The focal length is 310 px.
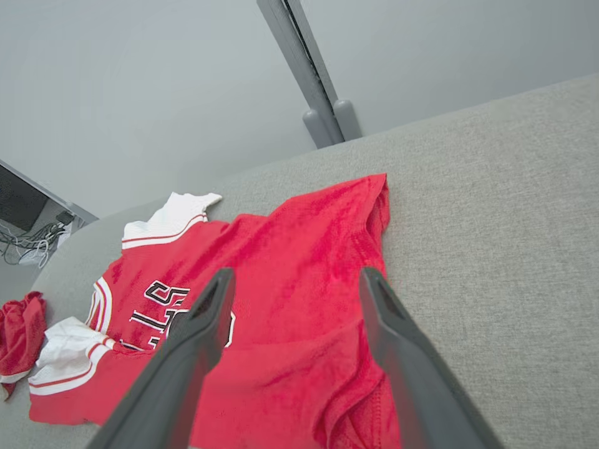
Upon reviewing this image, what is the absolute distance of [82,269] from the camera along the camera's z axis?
0.485 m

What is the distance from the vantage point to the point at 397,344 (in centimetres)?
7.4

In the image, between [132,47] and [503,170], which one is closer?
[503,170]

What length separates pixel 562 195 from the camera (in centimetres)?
22.3

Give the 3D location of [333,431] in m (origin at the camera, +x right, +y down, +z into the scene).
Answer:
(0.020, 0.123, 0.172)

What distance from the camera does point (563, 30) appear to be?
0.513m

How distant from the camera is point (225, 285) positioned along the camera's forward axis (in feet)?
0.303

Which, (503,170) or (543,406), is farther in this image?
(503,170)

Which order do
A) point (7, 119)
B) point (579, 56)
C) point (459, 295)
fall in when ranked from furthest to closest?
point (7, 119) → point (579, 56) → point (459, 295)

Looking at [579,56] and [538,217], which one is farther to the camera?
[579,56]

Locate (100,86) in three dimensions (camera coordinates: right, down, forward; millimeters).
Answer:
(-455, -314, 702)

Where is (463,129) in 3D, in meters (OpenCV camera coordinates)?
(0.161, -0.094, 0.314)

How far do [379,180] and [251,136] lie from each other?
0.563 meters

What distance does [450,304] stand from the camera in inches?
8.16

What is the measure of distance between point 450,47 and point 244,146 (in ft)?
1.590

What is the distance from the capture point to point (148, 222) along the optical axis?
1.494 ft

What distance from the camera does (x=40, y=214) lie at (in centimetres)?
201.8

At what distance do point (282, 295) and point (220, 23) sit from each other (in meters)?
0.546

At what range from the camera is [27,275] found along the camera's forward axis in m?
1.578

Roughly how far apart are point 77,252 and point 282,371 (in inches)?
20.74

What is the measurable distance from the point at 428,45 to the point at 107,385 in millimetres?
682

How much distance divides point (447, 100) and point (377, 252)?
53.6cm

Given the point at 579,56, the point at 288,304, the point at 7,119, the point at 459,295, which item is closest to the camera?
the point at 459,295
